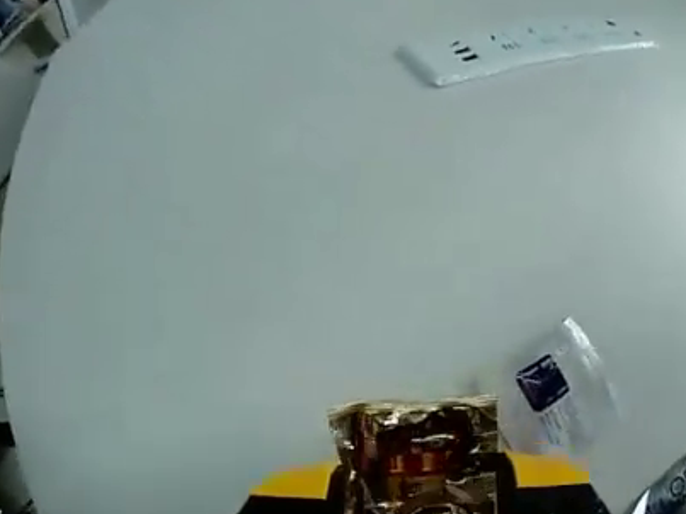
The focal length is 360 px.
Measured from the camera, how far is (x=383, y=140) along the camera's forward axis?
0.21 metres

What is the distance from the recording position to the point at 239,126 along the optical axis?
0.763 feet

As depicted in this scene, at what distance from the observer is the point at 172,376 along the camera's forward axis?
0.18m

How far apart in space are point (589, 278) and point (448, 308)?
0.08m

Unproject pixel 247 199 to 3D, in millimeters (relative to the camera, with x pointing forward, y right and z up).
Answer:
(208, -57, 34)

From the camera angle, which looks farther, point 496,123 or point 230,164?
point 230,164

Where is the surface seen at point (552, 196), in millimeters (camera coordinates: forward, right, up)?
(177, 116, 37)

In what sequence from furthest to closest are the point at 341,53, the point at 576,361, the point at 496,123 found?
the point at 341,53
the point at 496,123
the point at 576,361

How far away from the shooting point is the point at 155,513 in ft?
0.51

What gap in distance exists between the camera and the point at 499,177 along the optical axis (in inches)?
7.34

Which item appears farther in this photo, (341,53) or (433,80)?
(341,53)

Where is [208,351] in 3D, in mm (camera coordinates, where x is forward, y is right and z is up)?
(181, -74, -49)

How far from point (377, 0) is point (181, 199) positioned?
0.24 meters

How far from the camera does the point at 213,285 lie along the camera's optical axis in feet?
0.64

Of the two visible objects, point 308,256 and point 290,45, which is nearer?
point 308,256

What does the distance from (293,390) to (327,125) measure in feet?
0.52

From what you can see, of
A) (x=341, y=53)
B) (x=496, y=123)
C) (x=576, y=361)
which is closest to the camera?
(x=576, y=361)

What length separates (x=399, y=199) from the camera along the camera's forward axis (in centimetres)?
19.1

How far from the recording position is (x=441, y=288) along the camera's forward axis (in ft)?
0.56

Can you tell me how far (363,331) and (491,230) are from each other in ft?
0.28

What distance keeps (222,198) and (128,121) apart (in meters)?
0.16

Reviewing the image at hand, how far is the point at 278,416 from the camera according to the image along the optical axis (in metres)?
0.16

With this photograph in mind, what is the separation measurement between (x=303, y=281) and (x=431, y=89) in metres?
0.15
